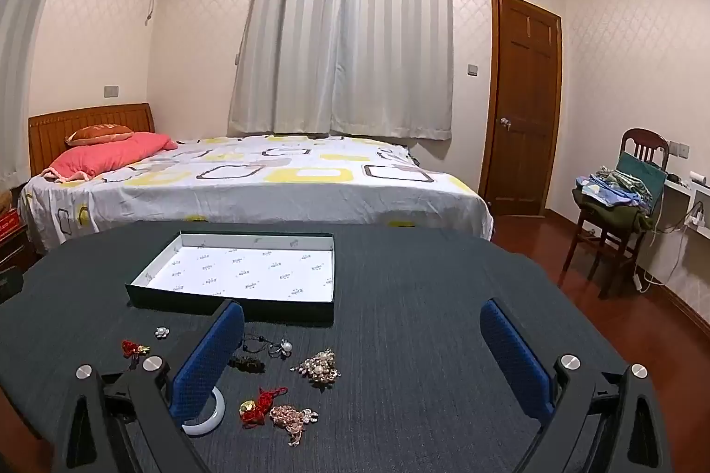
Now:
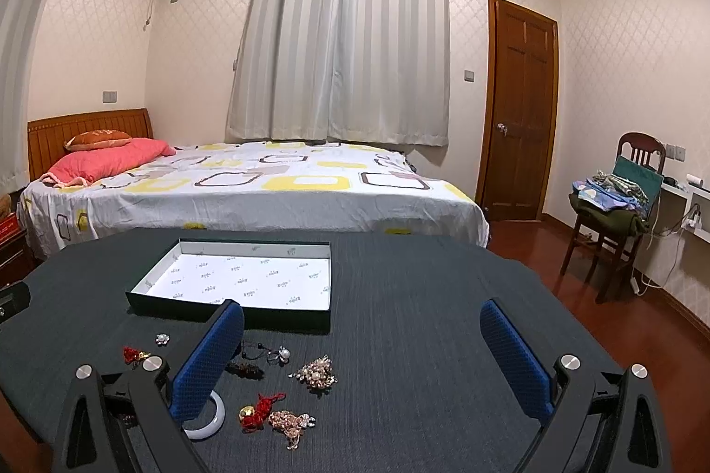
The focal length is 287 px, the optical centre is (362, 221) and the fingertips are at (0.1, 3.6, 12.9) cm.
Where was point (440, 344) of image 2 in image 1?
[446, 338]
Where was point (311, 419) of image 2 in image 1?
[314, 414]
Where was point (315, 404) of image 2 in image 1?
[317, 398]
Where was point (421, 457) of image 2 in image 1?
[426, 454]
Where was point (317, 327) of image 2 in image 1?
[320, 320]
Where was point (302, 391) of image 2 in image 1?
[304, 385]
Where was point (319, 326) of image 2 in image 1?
[322, 318]
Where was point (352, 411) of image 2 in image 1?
[356, 406]
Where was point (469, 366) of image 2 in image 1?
[475, 360]
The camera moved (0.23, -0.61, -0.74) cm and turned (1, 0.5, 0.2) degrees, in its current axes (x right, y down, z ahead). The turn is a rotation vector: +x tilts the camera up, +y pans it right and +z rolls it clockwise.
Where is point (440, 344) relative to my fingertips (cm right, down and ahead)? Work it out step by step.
Same point in image 1: (446, 338)
Lens distortion: small
Without the rotation = (446, 338) rotated by (-1, -0.5, -0.2) degrees = (444, 343)
Shift in x = 444 - 440 = 4 px, too small to triangulate
Depth by eye ~ 34.5 cm
Right of the camera ~ 10.3 cm
Down from the camera ~ 16.3 cm
From the fingertips = (right, down, depth) - fingertips = (10.3, 16.3, 34.5) - (0.1, 3.6, 12.9) = (10.2, 12.7, 21.6) cm
If I closed now, would that point be between the fingertips? no
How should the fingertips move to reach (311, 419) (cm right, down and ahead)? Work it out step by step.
Same point in image 1: (314, 414)
Lens distortion: too large to triangulate
Depth by eye ~ 23.0 cm
Right of the camera ~ -5.0 cm
Down from the camera ~ 19.4 cm
From the fingertips = (right, down, depth) - fingertips = (-5.0, 19.4, 23.0) - (0.1, 3.6, 12.9) = (-5.1, 15.8, 10.1) cm
If I closed now, would that point be between the fingertips? no
